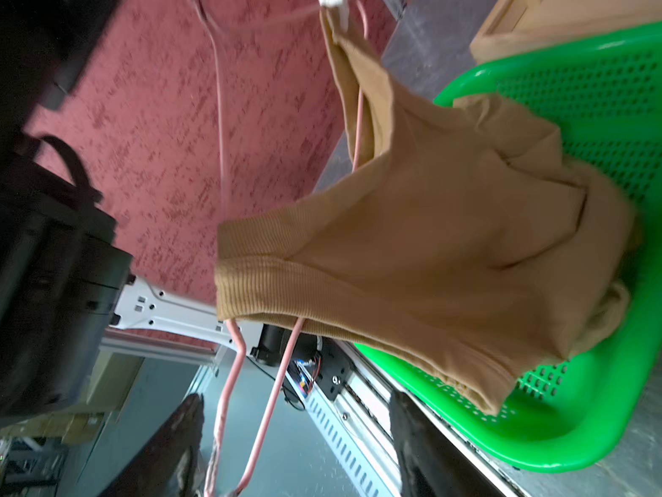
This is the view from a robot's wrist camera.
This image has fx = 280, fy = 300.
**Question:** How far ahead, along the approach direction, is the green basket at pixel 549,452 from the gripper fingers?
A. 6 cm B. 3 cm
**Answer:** A. 6 cm

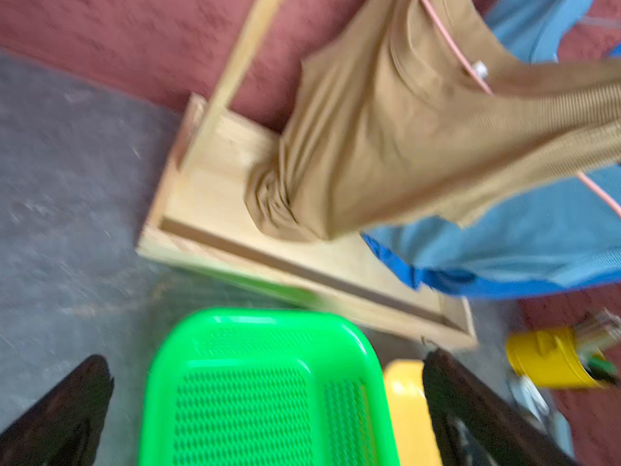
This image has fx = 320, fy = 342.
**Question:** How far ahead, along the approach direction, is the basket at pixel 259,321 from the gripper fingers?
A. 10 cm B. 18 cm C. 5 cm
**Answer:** B. 18 cm

